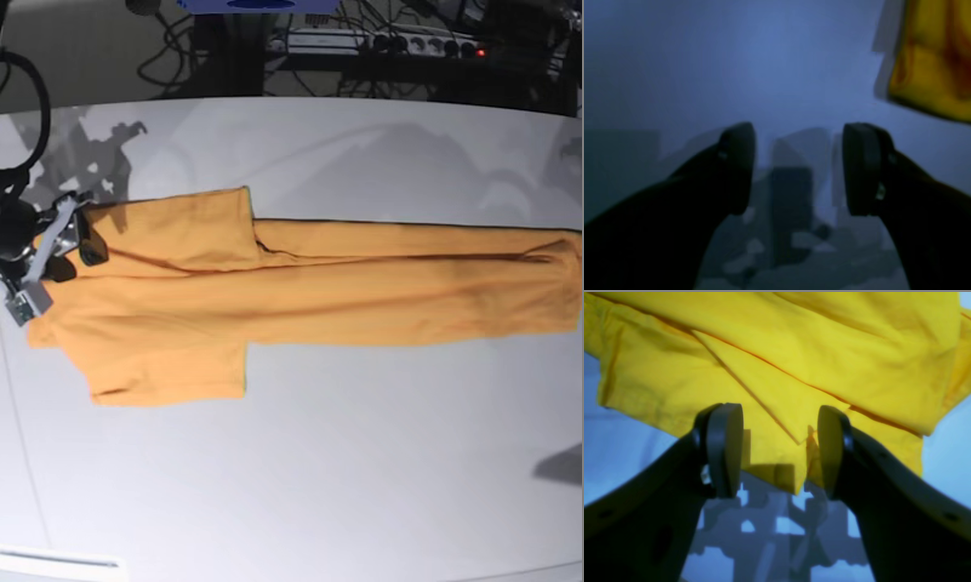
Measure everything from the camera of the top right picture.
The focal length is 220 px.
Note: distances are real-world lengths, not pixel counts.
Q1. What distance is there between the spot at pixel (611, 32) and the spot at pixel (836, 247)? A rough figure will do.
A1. 0.19 m.

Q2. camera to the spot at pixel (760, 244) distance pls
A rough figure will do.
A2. 0.15 m.

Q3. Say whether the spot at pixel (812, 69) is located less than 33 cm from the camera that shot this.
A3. Yes.

